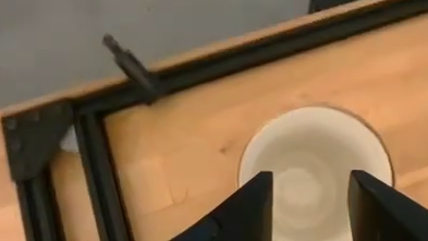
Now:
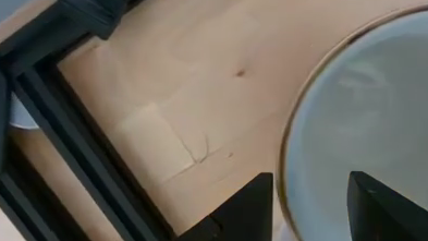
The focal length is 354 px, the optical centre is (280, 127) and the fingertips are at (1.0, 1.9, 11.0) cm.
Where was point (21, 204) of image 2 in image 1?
[37, 205]
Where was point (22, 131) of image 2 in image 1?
[63, 153]
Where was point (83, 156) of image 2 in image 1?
[99, 178]
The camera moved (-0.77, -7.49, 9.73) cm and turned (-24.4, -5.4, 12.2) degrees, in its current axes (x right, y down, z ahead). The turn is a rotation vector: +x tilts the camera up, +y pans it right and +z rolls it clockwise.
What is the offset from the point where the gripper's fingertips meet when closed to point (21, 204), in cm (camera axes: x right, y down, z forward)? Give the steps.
Same point in image 1: (37, 205)
Lens distortion: small
With the camera's turn undone = (37, 205) rotated by (24.4, 5.4, -12.2) degrees = (94, 96)
Parallax in y = 96 - 204 = -108 px
Pixels from centre = 96 - 127 = -31 px
Depth = (focal length * move down - pixels from centre * move ahead) / parallax = (354 * (-7.49) - (-31) * 9.73) / (-108) = (-2651.46 - (-301.63)) / (-108) = -2349.83 / (-108) = 21.8 cm
Right of the camera: about -16.2 cm
Down from the camera: about 4.8 cm
From the fingertips = (right, down, depth) - fingertips = (-16.2, 4.8, 21.8) - (1.0, 1.9, 11.0) = (-17.2, 2.9, 10.8) cm
Would closing now pinch that exact spot? no
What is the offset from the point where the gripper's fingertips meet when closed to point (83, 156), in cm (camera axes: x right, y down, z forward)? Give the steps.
Same point in image 1: (99, 178)
Lens distortion: small
With the camera's turn undone = (99, 178) rotated by (24.4, 5.4, -12.2) degrees = (136, 60)
Parallax in y = 60 - 156 = -96 px
Pixels from centre = 60 - 127 = -67 px
Depth = (focal length * move down - pixels from centre * move ahead) / parallax = (354 * (-7.49) - (-67) * 9.73) / (-96) = (-2651.46 - (-651.91)) / (-96) = -1999.55 / (-96) = 20.8 cm
Right of the camera = (x - centre x) * depth / focal length = (83 - 280) * 20.8 / 354 = -11.6 cm
Down from the camera = (y - centre y) * depth / focal length = (156 - 127) * 20.8 / 354 = 1.7 cm
From the fingertips = (right, down, depth) - fingertips = (-11.6, 1.7, 20.8) - (1.0, 1.9, 11.0) = (-12.6, -0.2, 9.8) cm
Would closing now pinch that exact spot? no
